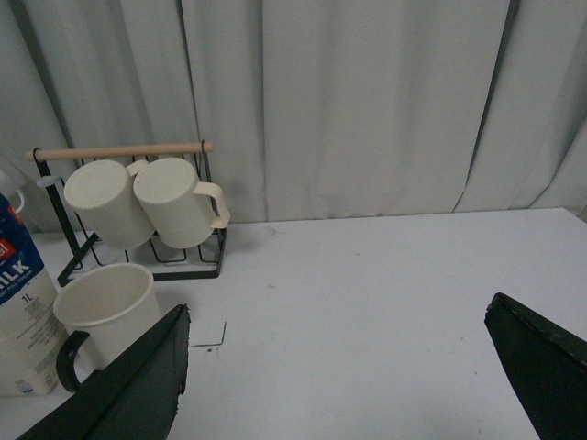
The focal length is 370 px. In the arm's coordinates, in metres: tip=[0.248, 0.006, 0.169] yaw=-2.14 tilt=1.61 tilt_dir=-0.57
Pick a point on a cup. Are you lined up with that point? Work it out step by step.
Cup: at (102, 307)
Going straight down, the gripper lands: below the picture
Gap right in the picture ~ -0.229 m
Gap up in the picture ~ 0.236 m
Picture right, in the arm's axes = (cos(yaw), sin(yaw)) = (cos(-2.14), sin(-2.14)) = (-0.539, -0.842)
Picture up, in the arm's axes = (-sin(yaw), cos(yaw)) = (0.842, -0.539)
Move = gap right * picture right + gap up * picture up = -0.229 * (-0.539, -0.842) + 0.236 * (0.842, -0.539) = (0.322, 0.066) m
New position = tip + move = (0.248, 0.006) + (0.322, 0.066) = (0.570, 0.072) m
Length of the move = sqrt(0.322**2 + 0.066**2) = 0.329 m
Lined up (within 0.02 m)? 0.329 >= 0.02, so no
